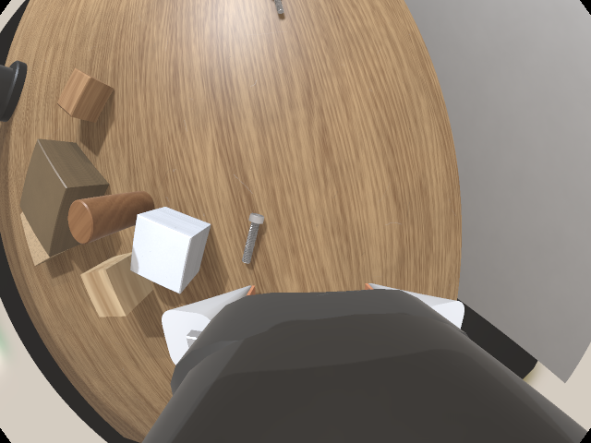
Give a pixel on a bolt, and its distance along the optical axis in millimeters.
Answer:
(252, 236), 139 millimeters

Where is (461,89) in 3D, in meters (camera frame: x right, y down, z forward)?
(0.369, -0.295, 0.341)

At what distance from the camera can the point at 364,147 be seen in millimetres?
141

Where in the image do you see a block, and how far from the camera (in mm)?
(115, 286), 108 mm

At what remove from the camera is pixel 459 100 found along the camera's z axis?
1.186 ft

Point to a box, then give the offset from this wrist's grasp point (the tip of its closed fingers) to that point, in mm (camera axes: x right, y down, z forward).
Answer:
(57, 191), offset (-164, -66, -58)

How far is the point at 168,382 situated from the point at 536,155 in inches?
24.46

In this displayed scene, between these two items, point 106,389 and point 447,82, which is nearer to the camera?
point 106,389

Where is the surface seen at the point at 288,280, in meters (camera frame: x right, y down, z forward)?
(-0.005, 0.041, 0.154)

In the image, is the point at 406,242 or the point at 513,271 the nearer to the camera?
the point at 406,242

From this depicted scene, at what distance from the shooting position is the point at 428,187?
0.490 ft

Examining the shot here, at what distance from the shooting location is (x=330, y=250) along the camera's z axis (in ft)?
0.500

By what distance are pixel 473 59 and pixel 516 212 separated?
1.057 ft

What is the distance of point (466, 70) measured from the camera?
30.0 centimetres

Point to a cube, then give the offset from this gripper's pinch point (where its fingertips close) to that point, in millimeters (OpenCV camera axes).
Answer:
(168,247), offset (-79, -32, -36)

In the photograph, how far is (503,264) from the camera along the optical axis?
334 millimetres

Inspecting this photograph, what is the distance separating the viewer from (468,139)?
379 millimetres

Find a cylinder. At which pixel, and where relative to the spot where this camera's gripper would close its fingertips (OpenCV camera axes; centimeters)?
(106, 214), offset (-10.7, -5.0, -5.7)

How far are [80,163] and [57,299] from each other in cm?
18.2

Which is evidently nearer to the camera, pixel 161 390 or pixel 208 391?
pixel 208 391

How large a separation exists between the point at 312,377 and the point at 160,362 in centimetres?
23.6

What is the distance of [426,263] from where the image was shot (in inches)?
6.34
